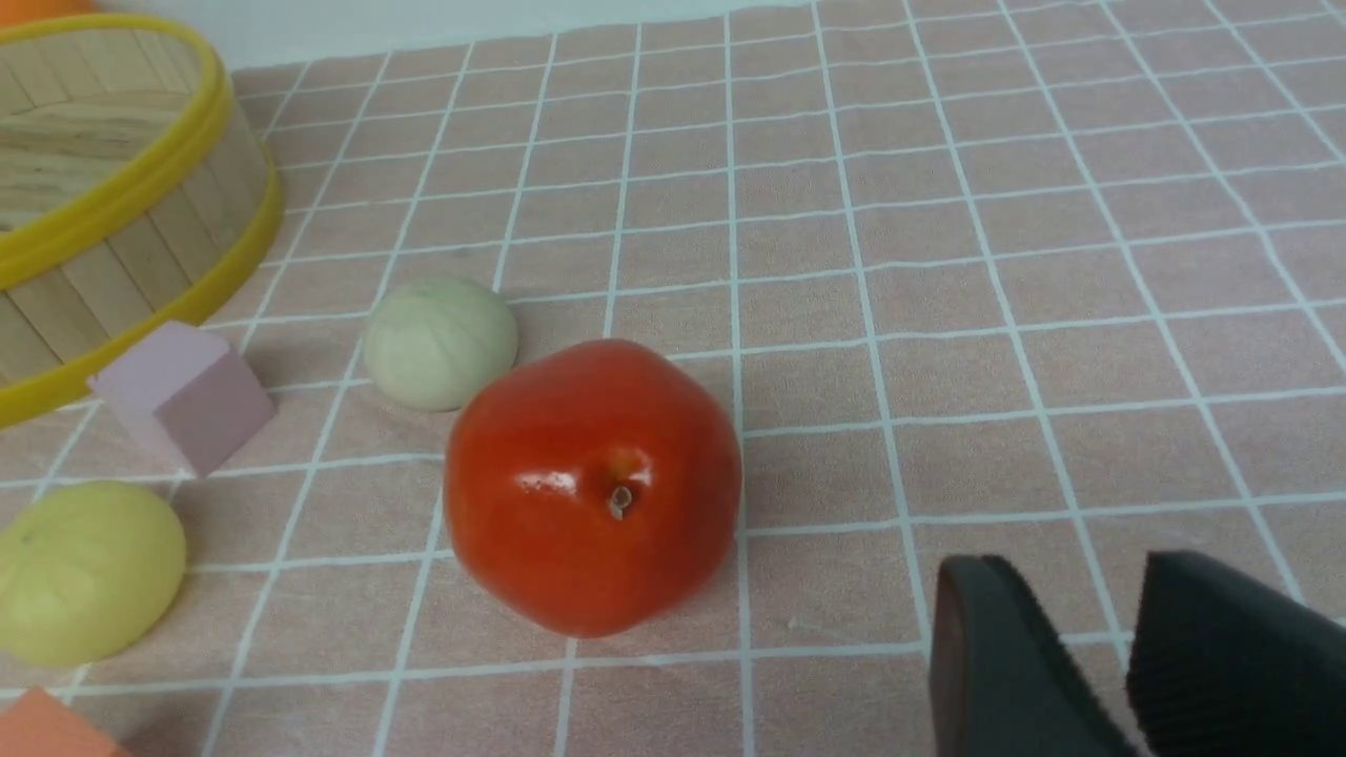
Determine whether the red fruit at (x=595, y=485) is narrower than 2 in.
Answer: No.
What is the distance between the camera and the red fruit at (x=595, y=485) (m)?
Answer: 0.227 m.
